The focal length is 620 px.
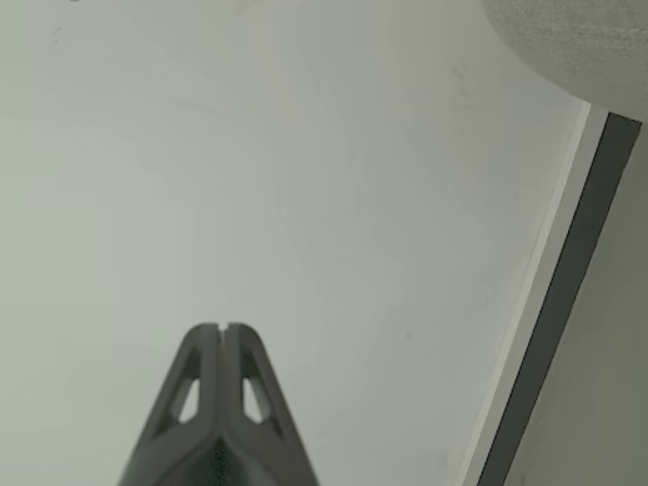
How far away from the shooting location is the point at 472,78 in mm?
653

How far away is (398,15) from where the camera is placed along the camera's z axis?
0.618 meters

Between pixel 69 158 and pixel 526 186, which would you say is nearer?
pixel 69 158

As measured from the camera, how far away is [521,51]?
378 mm

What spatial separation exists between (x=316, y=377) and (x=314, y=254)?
16.1 cm

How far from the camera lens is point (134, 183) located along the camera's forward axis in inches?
24.28

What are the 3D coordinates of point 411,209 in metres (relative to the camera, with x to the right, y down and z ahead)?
(0.090, -0.035, 0.688)

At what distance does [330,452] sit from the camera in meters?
0.778

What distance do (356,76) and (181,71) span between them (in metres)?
0.172

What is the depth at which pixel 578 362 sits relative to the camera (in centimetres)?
78.2

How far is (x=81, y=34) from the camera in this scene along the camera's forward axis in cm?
56.1

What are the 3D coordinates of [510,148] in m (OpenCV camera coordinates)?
(0.191, -0.098, 0.687)

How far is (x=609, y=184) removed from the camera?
28.21 inches

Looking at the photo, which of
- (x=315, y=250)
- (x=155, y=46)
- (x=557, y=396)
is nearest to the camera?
(x=155, y=46)

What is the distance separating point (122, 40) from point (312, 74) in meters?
0.185

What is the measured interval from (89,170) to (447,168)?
37.6cm

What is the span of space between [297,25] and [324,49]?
0.111 ft

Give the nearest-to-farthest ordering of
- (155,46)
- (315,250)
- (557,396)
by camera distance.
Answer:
1. (155,46)
2. (315,250)
3. (557,396)

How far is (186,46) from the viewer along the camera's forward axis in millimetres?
585

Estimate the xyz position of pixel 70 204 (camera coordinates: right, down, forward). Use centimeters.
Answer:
(-26.6, -4.2, 61.0)

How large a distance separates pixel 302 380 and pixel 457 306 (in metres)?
0.202

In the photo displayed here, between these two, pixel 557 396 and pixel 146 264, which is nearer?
pixel 146 264
